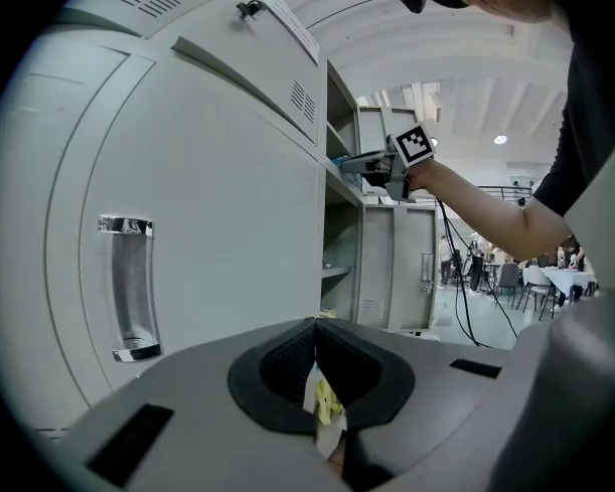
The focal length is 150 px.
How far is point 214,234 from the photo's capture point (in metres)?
0.127

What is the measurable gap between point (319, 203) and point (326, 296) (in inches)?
17.24

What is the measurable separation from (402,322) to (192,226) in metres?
0.587

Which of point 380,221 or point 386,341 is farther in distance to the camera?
point 380,221

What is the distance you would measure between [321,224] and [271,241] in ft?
0.381

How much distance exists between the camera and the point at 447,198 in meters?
0.238

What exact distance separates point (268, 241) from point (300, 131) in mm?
192

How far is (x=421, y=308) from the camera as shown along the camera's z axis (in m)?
0.412

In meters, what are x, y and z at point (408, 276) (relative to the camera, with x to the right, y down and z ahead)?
(0.328, 0.099, 0.434)

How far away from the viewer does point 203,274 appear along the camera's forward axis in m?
0.119

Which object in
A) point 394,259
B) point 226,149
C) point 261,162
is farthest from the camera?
point 394,259

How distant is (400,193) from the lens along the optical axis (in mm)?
286

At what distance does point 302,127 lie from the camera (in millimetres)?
215

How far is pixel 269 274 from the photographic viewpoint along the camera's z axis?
0.584ft

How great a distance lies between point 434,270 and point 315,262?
1.420 feet

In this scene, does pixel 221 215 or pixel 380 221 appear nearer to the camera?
pixel 221 215

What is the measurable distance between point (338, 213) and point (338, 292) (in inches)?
12.01

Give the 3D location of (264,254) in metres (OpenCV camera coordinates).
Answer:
(-0.050, 0.009, 0.172)

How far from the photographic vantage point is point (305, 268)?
234mm

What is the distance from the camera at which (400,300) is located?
43.4cm

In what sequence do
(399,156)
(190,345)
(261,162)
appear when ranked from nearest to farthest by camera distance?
(190,345) → (261,162) → (399,156)

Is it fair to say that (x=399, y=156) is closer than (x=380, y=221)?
Yes

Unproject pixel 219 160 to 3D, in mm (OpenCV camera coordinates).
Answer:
(-84, -82, 124)
